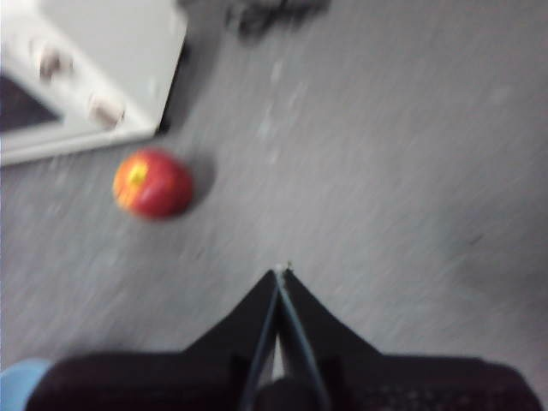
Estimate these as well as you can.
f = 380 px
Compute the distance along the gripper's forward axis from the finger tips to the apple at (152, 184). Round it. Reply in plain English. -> Roughly 24 cm ahead of the tips.
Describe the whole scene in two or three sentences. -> A robot's dark gripper reaches in from the bottom of the view over a plain grey surface. Toward the left are a round red fruit with a yellow patch and a white boxy appliance with knobs, while part of a light blue object shows in the bottom left corner. A blurry dark object lies near the top edge, and most of the right side is empty.
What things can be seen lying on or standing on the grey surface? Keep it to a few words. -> Red and yellow fruit, white box-like appliance, light blue object, dark object
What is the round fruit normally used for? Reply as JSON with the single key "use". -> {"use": "eating"}
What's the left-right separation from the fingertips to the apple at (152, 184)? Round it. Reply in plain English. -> Should be 12 cm left.
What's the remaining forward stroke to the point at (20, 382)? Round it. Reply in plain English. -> Something like 14 cm.
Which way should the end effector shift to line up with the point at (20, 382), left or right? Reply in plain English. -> left
